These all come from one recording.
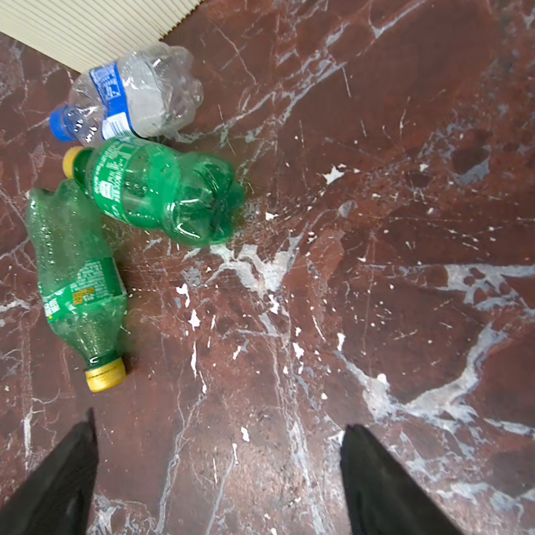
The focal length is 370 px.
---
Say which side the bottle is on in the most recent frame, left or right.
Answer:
left
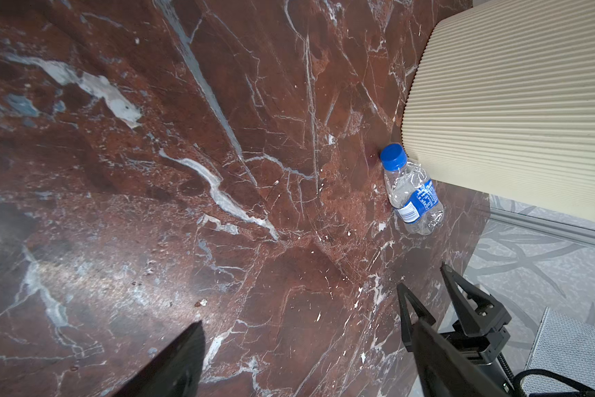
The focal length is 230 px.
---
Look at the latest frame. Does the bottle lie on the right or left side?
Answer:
right
